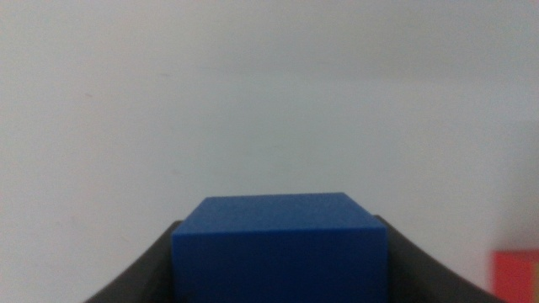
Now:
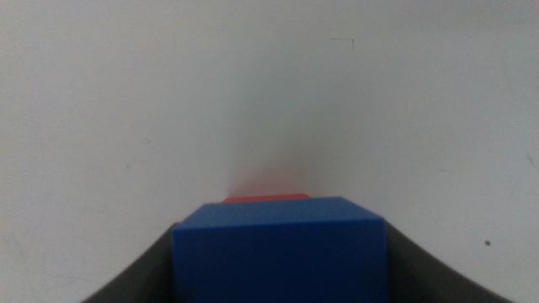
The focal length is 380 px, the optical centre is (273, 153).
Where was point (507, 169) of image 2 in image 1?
out of view
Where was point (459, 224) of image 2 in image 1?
out of view
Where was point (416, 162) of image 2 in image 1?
out of view
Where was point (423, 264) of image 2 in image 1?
on the gripper
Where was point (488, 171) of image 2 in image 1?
out of view
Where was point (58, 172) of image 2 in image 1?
hidden
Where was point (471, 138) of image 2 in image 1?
out of view
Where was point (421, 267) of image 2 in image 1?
on the gripper
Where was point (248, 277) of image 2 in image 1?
moved
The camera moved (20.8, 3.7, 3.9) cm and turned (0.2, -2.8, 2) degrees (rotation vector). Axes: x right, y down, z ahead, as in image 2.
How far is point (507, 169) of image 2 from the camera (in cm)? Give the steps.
Match in image 1: out of view, so can't triangulate
Depth by eye ≈ 23.4 cm
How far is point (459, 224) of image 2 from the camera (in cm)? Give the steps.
Match in image 1: out of view, so can't triangulate
Depth by eye ≈ 23.2 cm
